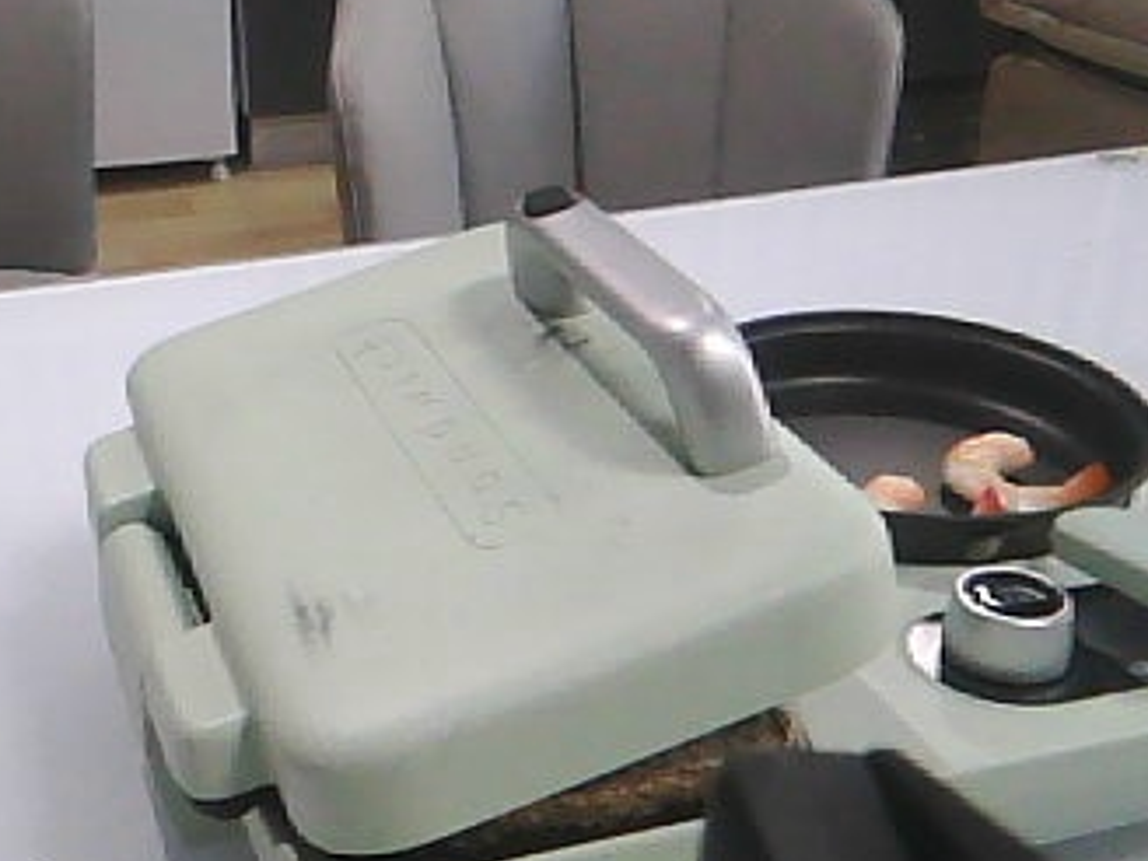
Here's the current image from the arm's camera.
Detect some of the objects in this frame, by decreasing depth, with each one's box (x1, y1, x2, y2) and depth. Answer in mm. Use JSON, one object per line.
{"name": "shrimp", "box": [942, 430, 1113, 514], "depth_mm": 584}
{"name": "shrimp", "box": [861, 472, 928, 511], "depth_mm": 573}

